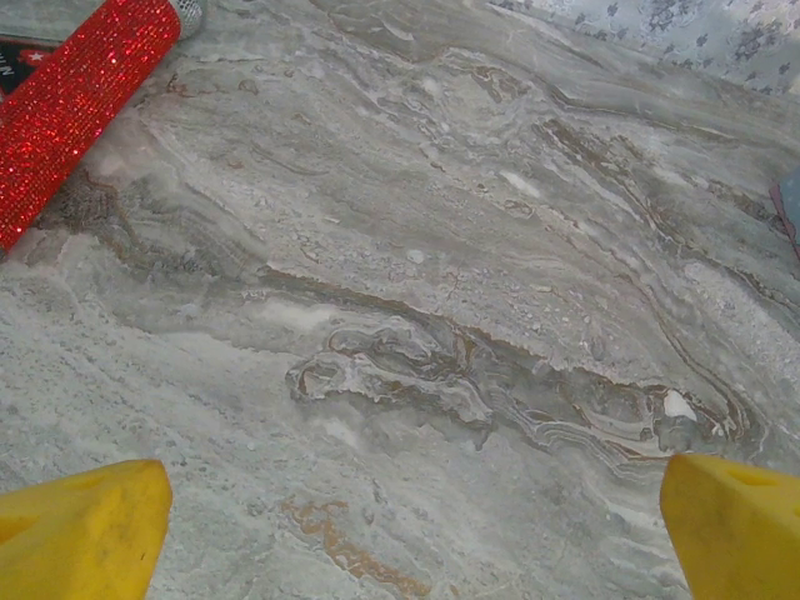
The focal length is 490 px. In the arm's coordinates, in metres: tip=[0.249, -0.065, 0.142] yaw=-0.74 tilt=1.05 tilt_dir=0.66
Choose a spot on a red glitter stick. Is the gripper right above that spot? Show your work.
Red glitter stick: at (56, 113)
Where the gripper would land: (322, 556)
Offset right in the image ~ -0.152 m
Offset up in the image ~ 0.184 m
Image right, in the arm's axes = (cos(yaw), sin(yaw)) = (cos(-0.74), sin(-0.74)) = (0.738, -0.674)
Image up, in the arm's axes = (-sin(yaw), cos(yaw)) = (0.674, 0.738)
Move = offset right * image right + offset up * image up = -0.152 * (0.738, -0.674) + 0.184 * (0.674, 0.738) = (0.012, 0.238) m
Target = tip + move = (0.249, -0.065) + (0.012, 0.238) = (0.261, 0.173) m
Length of the move = sqrt(0.012**2 + 0.238**2) = 0.238 m
Lined up (within 0.02 m)? 0.238 >= 0.02, so no
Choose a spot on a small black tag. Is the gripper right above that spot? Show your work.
Small black tag: at (23, 55)
Where the gripper would land: (322, 556)
Offset right in the image ~ -0.198 m
Offset up in the image ~ 0.250 m
Image right, in the arm's axes = (cos(yaw), sin(yaw)) = (cos(-0.74), sin(-0.74)) = (0.738, -0.674)
Image up, in the arm's axes = (-sin(yaw), cos(yaw)) = (0.674, 0.738)
Move = offset right * image right + offset up * image up = -0.198 * (0.738, -0.674) + 0.250 * (0.674, 0.738) = (0.022, 0.318) m
Target = tip + move = (0.249, -0.065) + (0.022, 0.318) = (0.271, 0.253) m
Length of the move = sqrt(0.022**2 + 0.318**2) = 0.319 m
Lined up (within 0.02 m)? 0.319 >= 0.02, so no
